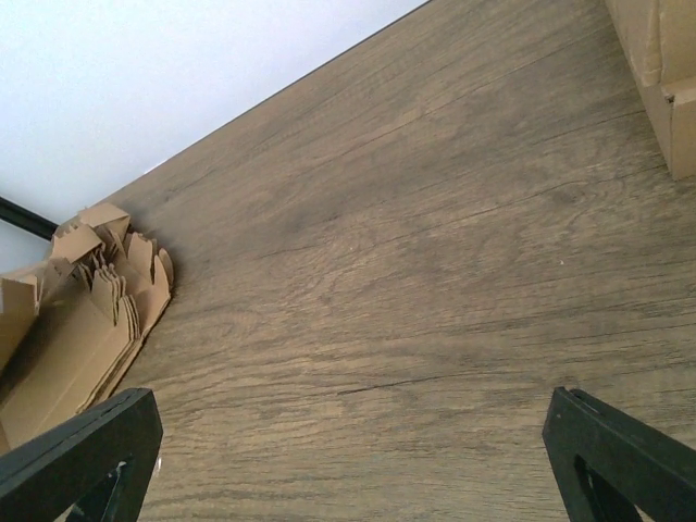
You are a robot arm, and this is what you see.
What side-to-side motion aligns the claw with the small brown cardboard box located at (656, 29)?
Right by 5.0 in
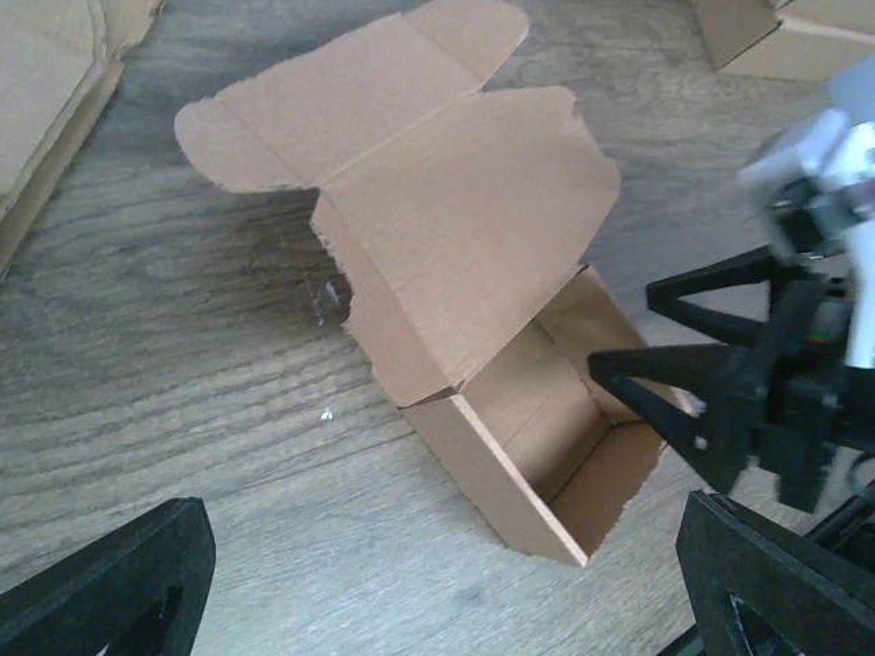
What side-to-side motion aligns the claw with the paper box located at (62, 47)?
Left by 6.6 in
